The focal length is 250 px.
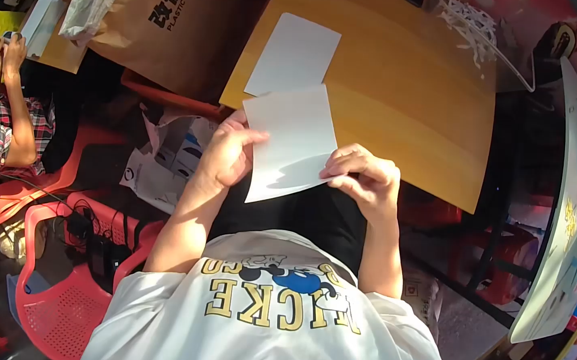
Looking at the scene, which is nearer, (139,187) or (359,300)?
(359,300)

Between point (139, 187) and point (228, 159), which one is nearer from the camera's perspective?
point (228, 159)

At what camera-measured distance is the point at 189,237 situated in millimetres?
344

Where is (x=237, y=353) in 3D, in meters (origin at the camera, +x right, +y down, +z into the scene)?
(-0.043, 0.163, 0.187)

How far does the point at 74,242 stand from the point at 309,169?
2.921 feet

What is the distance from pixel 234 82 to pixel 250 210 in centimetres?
26.6

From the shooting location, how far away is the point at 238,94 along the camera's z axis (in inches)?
16.21

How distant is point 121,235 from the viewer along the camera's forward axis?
25.76 inches

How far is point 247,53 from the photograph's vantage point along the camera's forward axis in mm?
411

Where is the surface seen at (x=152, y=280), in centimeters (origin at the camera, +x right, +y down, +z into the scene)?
(-18.9, 14.7, 29.4)

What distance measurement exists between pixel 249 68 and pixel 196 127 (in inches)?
13.30

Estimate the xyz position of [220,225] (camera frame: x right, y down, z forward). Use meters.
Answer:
(-0.149, 0.101, 0.525)

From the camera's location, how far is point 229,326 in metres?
0.215

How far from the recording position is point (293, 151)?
0.363 metres

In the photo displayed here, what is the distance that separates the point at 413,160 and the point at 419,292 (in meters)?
0.679

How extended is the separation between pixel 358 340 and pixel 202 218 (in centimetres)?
26.9

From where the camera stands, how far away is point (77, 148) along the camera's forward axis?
0.631 m

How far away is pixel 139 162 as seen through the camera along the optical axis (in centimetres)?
76.5

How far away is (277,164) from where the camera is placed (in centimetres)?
36.1

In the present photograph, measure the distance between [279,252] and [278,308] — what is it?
160 mm
